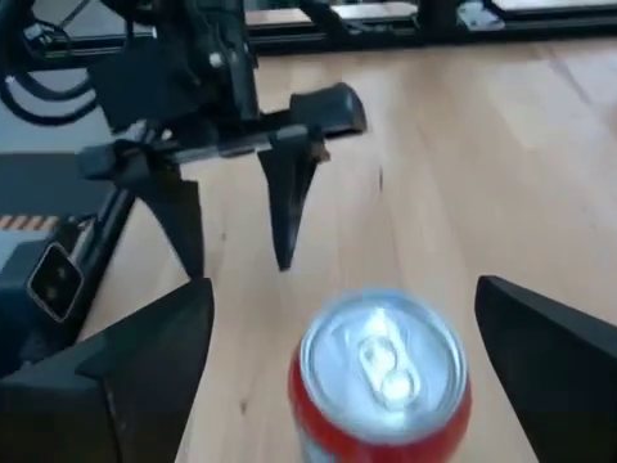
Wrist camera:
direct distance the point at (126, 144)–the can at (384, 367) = 0.203 m.
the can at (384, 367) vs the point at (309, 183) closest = The can at (384, 367).
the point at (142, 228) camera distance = 0.370 m.
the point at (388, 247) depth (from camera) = 0.333 m.
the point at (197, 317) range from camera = 0.095 m.
